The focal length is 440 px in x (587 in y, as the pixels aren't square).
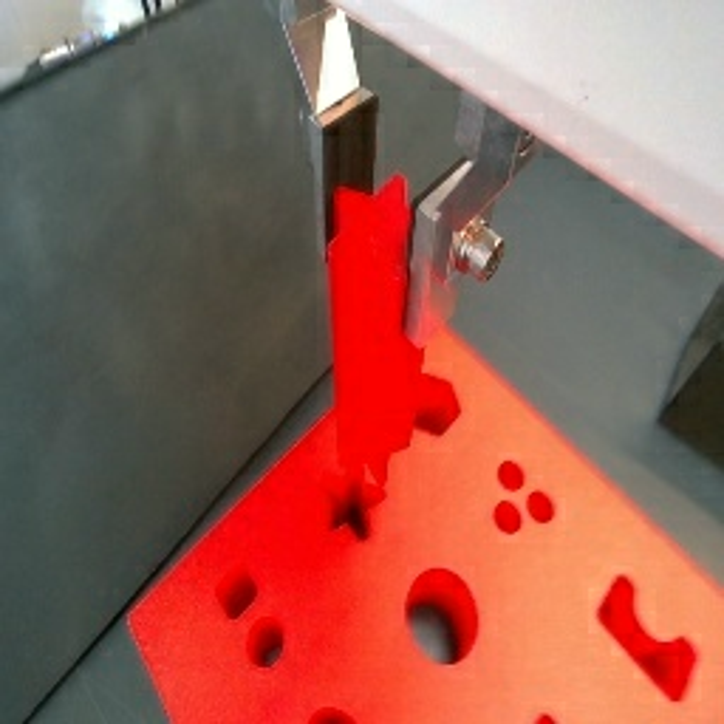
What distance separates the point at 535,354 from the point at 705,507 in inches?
5.37

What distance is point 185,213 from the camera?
28.2 cm

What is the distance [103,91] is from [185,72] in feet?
0.167

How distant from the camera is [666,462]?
31.7 centimetres

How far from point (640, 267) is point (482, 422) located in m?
0.253

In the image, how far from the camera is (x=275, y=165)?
1.042ft

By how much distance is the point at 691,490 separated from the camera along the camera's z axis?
307 millimetres

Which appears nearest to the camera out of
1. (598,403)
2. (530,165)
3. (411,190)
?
(598,403)

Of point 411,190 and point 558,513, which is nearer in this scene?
point 558,513

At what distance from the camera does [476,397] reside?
0.281 meters

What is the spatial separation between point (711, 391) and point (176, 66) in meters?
0.386

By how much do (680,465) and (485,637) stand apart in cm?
20.4

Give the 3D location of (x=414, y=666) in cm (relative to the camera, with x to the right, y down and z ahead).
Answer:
(2.9, 10.8, 21.1)

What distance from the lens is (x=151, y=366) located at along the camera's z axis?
0.888ft

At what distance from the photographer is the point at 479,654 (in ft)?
0.699

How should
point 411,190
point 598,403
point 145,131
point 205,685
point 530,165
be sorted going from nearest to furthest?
point 205,685
point 145,131
point 598,403
point 411,190
point 530,165

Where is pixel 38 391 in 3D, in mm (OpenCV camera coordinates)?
(-171, 11, 237)

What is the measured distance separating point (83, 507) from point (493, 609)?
22.9 cm

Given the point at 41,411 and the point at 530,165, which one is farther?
the point at 530,165

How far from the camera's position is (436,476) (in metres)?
0.256

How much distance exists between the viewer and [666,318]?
381mm

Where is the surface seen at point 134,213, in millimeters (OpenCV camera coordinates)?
(-132, -69, 265)

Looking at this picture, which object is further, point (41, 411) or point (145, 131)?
point (145, 131)
